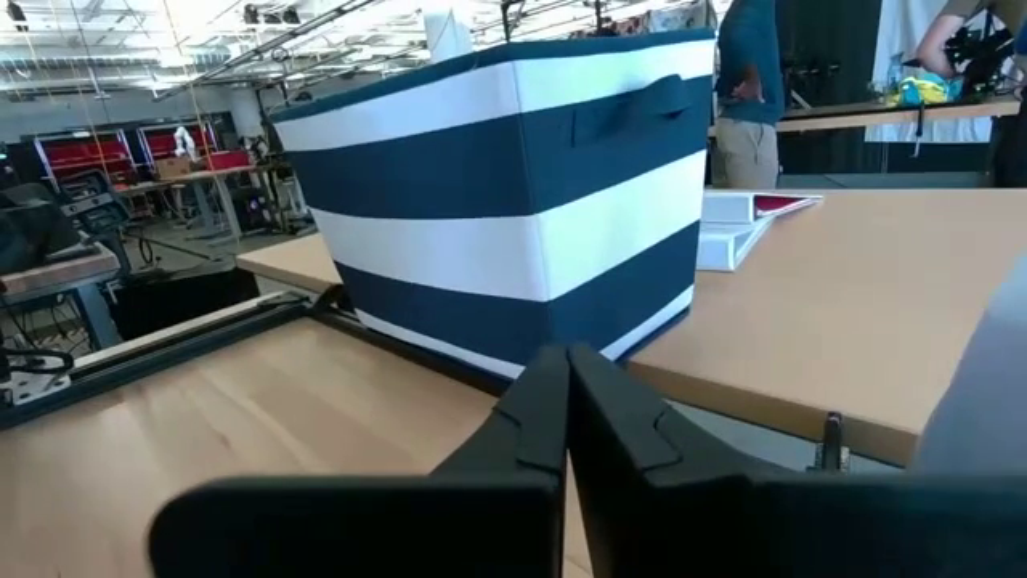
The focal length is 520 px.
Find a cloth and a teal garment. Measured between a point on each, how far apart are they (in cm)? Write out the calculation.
Cloth: at (746, 138), depth ≈ 237.8 cm
Teal garment: at (746, 42), depth ≈ 226.3 cm
Gap in the image plane ≈ 39.5 cm
Depth gap = 237.8 − 226.3 = 11.5 cm
Straight-line distance = √(gap in the image plane² + depth gap²) = √(39.5² + 11.5²) = 41.1 cm
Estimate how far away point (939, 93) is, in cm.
226.7
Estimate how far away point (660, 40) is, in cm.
41.5
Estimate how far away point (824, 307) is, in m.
0.501
